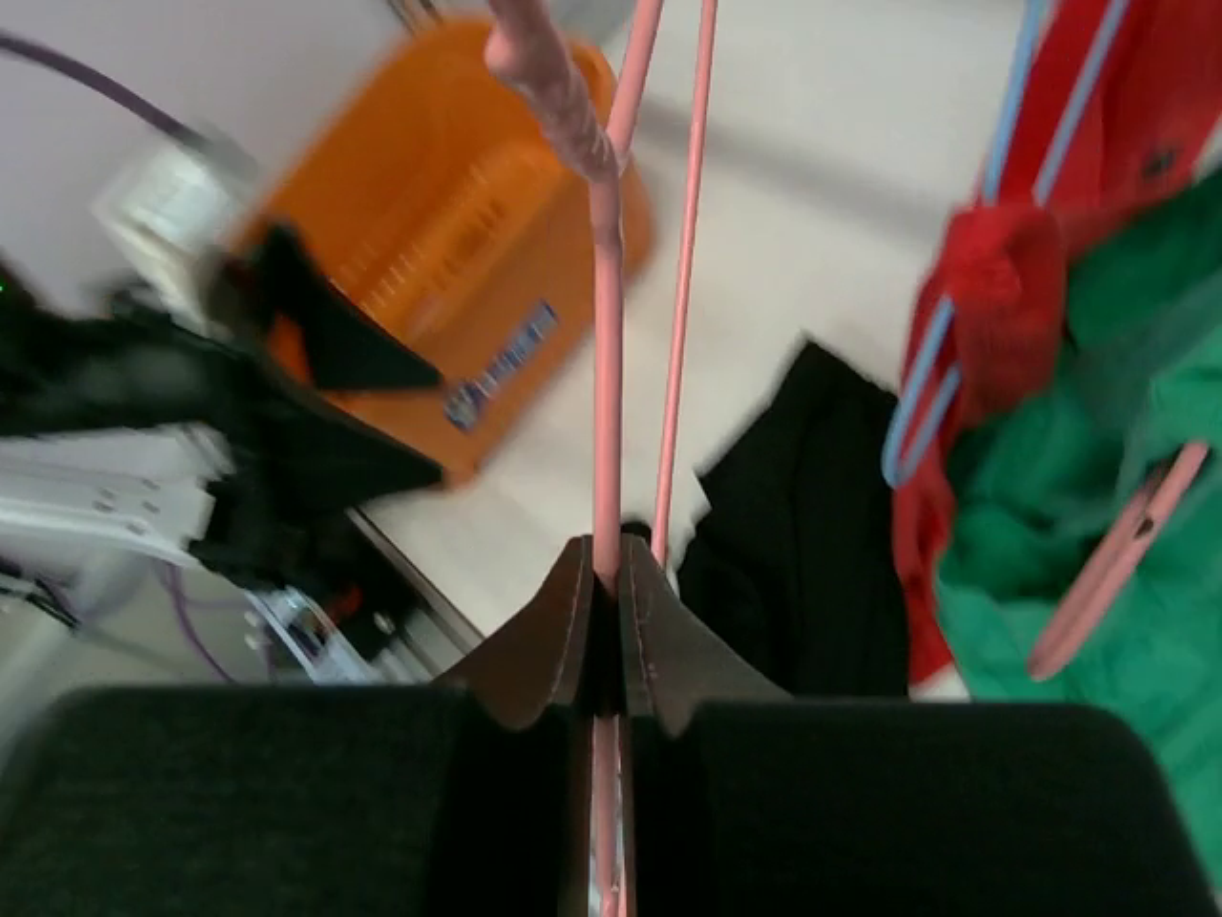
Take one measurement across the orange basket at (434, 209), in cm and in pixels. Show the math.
Physical size ≈ 29.5 cm
Edges: (317, 140), (573, 346)
Size in pixels = √((573 − 317)² + (346 − 140)²) = 329 px
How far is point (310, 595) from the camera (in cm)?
61.9
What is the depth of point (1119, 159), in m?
0.328
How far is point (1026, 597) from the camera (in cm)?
37.4
